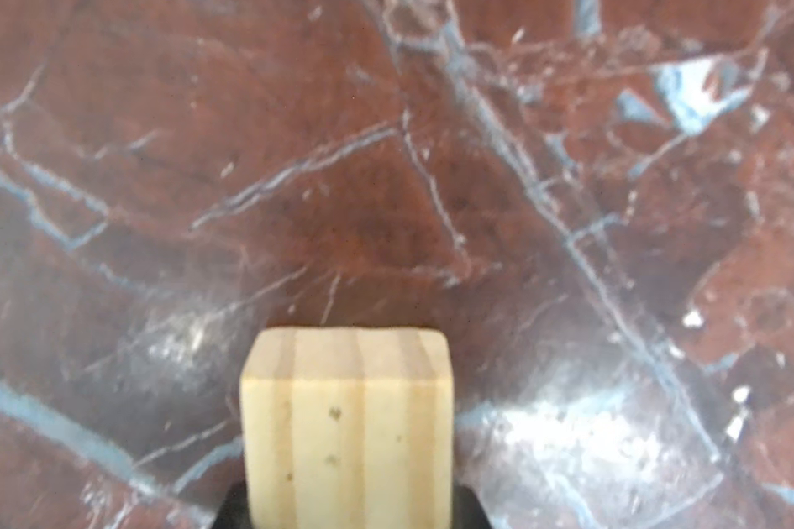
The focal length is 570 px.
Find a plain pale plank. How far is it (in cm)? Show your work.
Position in the image: (342, 393)
Opposite edges: (252, 517), (449, 517)
Size in the image = 449 − 252 = 197 px
Physical size ≈ 2.8 cm
Distance = focal length × physical size ÷ size in the image = 570 × 2.8 ÷ 197 = 8.1 cm
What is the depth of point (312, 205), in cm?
8.5
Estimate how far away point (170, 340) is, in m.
0.091
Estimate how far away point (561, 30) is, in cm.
7.7
